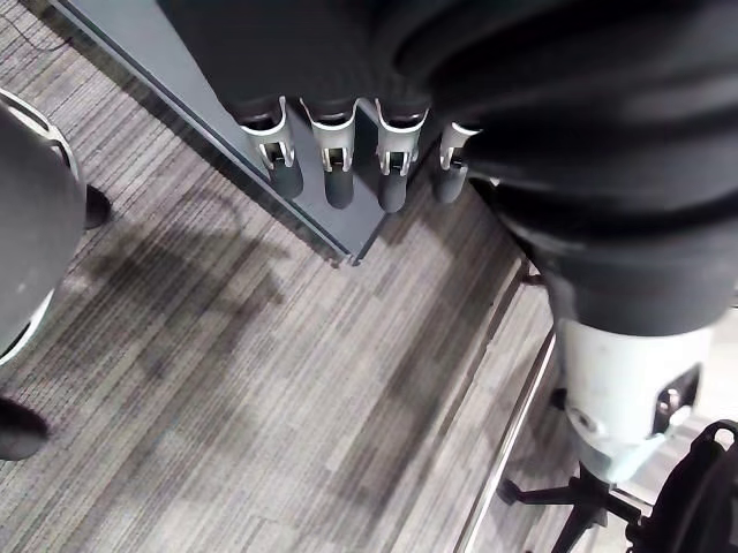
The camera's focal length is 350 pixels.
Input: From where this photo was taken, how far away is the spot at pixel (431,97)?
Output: 7.0 centimetres
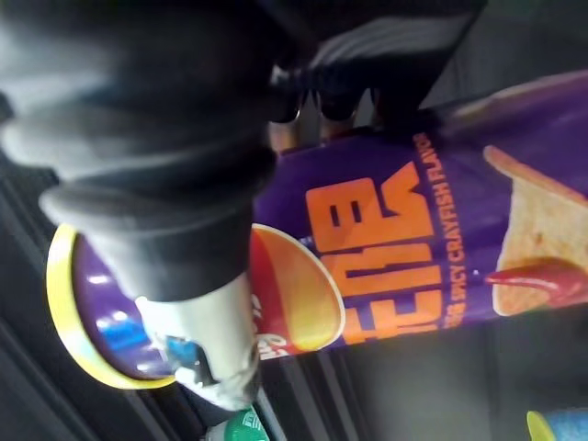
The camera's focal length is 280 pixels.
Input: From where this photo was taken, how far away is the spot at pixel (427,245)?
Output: 8.3 centimetres
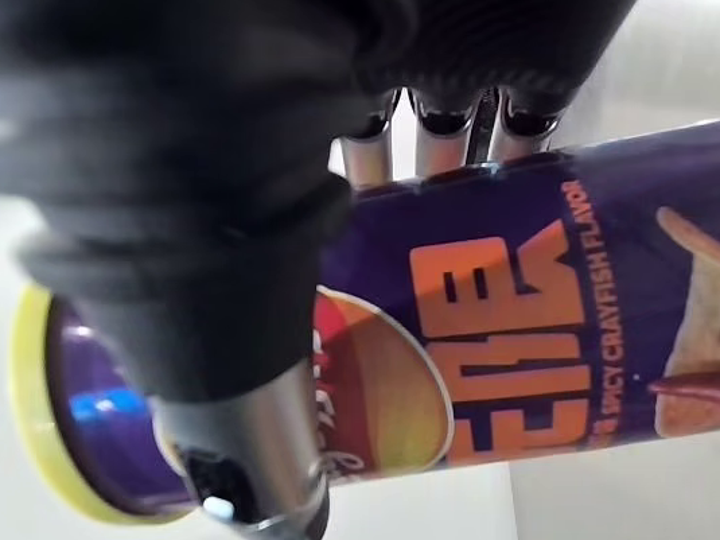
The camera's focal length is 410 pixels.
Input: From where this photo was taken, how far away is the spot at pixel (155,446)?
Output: 8.9 centimetres
